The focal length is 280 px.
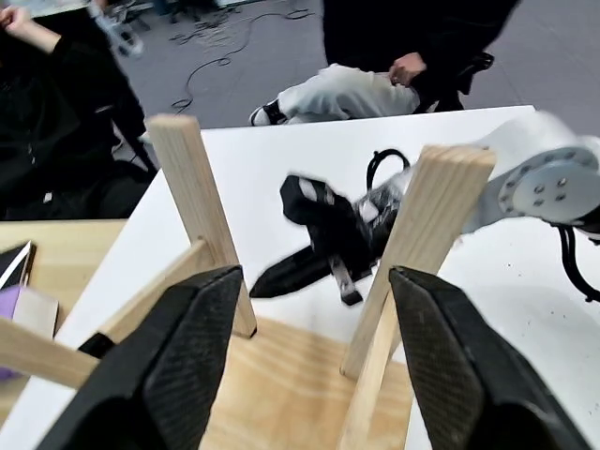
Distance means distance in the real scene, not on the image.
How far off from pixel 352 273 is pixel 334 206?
64mm

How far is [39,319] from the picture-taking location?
0.389 meters

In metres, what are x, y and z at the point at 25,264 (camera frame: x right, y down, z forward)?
(-0.490, 0.030, 0.487)

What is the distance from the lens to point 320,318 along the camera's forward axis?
0.339 metres

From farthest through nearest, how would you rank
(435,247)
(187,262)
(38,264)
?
1. (38,264)
2. (187,262)
3. (435,247)

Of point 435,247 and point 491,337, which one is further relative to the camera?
point 435,247

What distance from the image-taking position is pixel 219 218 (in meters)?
0.202

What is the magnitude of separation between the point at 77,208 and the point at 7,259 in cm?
40.0

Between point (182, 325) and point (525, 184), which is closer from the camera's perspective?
point (182, 325)

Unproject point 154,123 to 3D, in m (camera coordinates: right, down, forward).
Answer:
(-0.094, -0.075, 0.172)

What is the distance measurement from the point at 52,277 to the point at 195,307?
0.567 meters

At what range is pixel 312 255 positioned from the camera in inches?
9.46

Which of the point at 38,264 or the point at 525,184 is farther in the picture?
the point at 38,264

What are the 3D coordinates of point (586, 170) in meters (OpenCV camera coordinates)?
(0.177, -0.049, 0.180)

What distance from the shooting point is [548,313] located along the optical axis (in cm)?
30.6

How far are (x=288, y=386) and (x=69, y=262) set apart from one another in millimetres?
446

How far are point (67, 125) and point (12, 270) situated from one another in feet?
2.083

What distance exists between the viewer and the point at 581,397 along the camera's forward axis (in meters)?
0.260

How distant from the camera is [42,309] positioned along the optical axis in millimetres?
399

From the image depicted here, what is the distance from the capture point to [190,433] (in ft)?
0.216

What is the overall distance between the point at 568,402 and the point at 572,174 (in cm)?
21.8

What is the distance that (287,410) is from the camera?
28.2cm

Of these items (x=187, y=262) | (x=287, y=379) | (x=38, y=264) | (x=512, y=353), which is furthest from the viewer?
(x=38, y=264)
